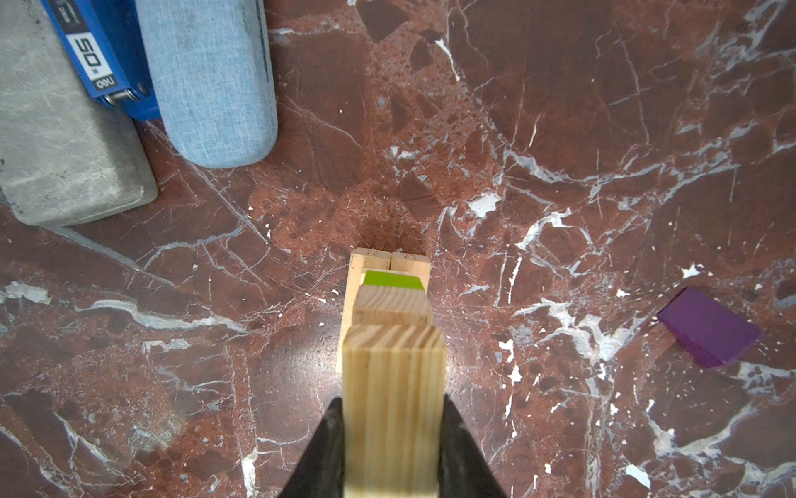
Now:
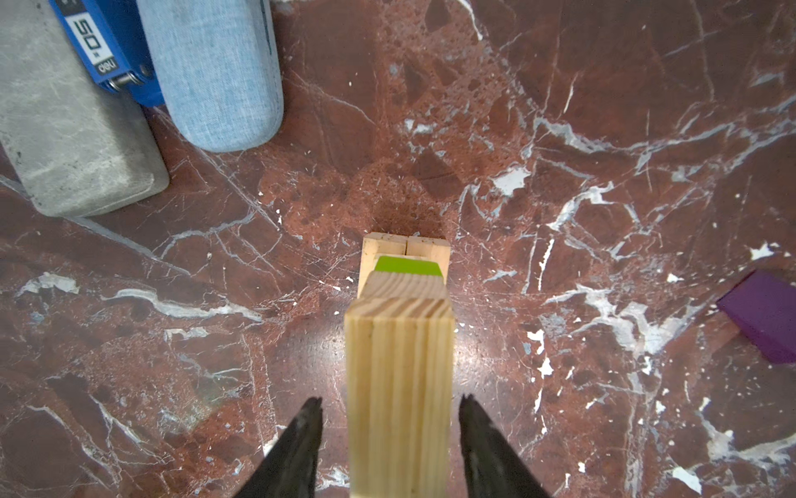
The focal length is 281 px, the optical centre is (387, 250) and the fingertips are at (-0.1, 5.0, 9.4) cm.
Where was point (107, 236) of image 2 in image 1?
[87, 246]
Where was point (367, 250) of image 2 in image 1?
[354, 264]
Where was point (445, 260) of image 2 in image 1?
[426, 275]
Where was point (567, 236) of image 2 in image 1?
[533, 255]
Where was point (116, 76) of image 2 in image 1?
[113, 92]
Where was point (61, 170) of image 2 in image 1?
[48, 179]
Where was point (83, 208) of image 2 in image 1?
[67, 217]
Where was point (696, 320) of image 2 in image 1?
[641, 330]
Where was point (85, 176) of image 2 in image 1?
[73, 187]
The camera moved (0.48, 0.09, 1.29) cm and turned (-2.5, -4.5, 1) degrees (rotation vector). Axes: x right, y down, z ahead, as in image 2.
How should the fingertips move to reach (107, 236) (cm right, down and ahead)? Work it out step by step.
Same point in image 1: (87, 246)
Lens distortion: small
With the camera's turn undone = (87, 246) rotated by (2.5, 4.5, -1) degrees = (130, 239)
Parallax in x = 130 - 107 = 23 px
Pixels from centre = 130 - 387 = -257 px
Depth = (focal length * move right - pixels from centre * move ahead) / parallax = (281 * 0.48 - (-257) * 1.29) / 23 = (134.88 - (-331.53)) / 23 = 466.41 / 23 = 20.3 cm
Right of the camera = (x - centre x) * depth / focal length = (107 - 387) * 20.3 / 281 = -20.2 cm
Down from the camera = (y - centre y) * depth / focal length = (236 - 250) * 20.3 / 281 = -1.0 cm
Offset = (right, down, depth) - fingertips = (-20.2, -1.0, 20.3) - (-0.1, 5.0, 9.4) = (-20.1, -6.0, 10.9) cm
Between the fingers? no
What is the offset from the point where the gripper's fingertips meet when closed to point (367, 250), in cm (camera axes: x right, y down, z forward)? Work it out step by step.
Same point in image 1: (354, 264)
Lens distortion: small
With the camera's turn undone = (354, 264) rotated by (2.5, 4.5, -1) degrees = (376, 252)
Parallax in x = 376 - 367 = 9 px, too small to triangulate
Depth by eye: about 16.1 cm
Right of the camera = (x - centre x) * depth / focal length = (367 - 387) * 16.1 / 281 = -1.1 cm
Down from the camera = (y - centre y) * depth / focal length = (250 - 250) * 16.1 / 281 = 0.0 cm
Offset = (right, down, depth) - fingertips = (-1.1, 0.0, 16.1) - (-0.1, 5.0, 9.4) = (-1.0, -5.0, 6.7) cm
Between the fingers? no
